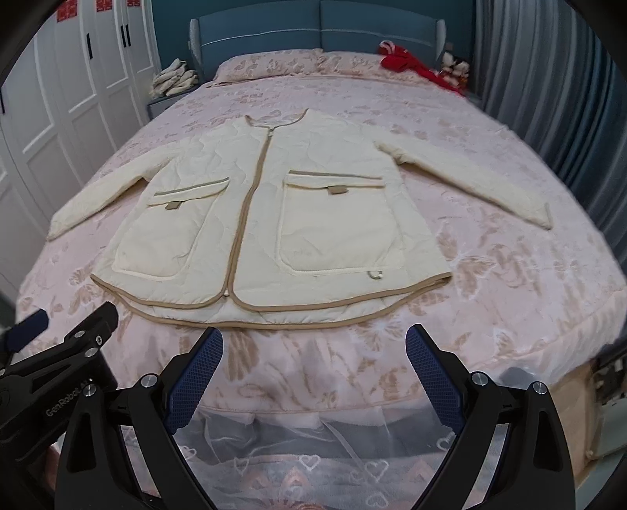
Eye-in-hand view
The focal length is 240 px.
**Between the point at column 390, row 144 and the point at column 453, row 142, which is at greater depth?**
point at column 453, row 142

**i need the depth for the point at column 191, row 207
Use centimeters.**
35.0

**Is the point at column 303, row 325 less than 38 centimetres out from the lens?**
yes

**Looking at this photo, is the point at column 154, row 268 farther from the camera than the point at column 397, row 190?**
no

